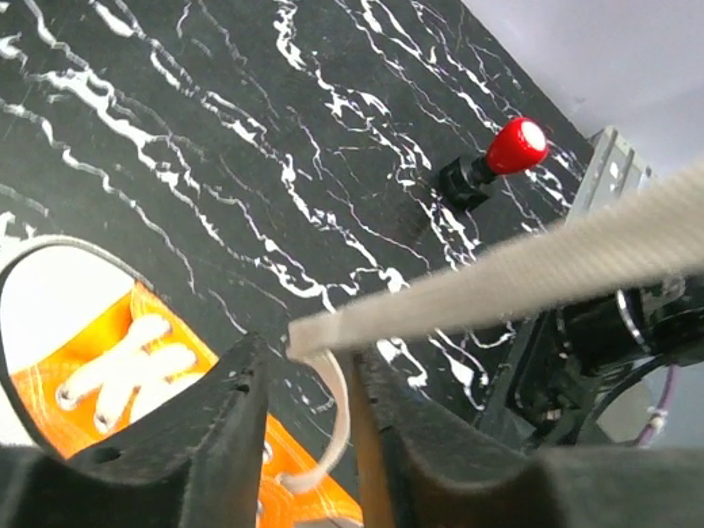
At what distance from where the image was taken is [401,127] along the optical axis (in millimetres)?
465

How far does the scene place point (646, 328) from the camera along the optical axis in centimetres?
40.1

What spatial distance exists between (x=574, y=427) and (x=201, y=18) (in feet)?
1.268

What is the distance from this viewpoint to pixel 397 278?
398mm

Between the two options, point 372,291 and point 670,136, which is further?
point 670,136

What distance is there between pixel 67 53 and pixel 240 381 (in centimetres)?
29.2

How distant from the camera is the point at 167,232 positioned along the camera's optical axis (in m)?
0.315

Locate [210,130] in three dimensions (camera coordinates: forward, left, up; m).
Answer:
(0.359, 0.088, 0.082)

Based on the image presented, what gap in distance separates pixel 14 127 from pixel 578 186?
1.597 feet

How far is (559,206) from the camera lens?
548 mm

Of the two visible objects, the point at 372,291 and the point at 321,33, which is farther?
the point at 321,33

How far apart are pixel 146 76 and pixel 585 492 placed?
36.6 centimetres

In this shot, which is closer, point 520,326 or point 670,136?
point 520,326

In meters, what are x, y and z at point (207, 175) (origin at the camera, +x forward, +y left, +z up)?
(0.345, 0.086, 0.052)

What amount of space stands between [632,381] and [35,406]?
0.405 meters

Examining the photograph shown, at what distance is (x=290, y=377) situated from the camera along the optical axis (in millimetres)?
322

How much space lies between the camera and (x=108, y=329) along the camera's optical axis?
23.2 centimetres

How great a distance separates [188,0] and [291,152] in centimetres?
12.6

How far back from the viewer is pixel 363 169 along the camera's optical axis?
1.384 feet

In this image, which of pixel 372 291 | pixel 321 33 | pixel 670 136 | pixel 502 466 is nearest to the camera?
pixel 502 466

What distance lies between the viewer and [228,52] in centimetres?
39.4

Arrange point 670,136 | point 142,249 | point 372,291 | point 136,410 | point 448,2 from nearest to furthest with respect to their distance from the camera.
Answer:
point 136,410 < point 142,249 < point 372,291 < point 448,2 < point 670,136

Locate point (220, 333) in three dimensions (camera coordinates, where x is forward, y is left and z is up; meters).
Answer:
(0.309, 0.071, -0.037)
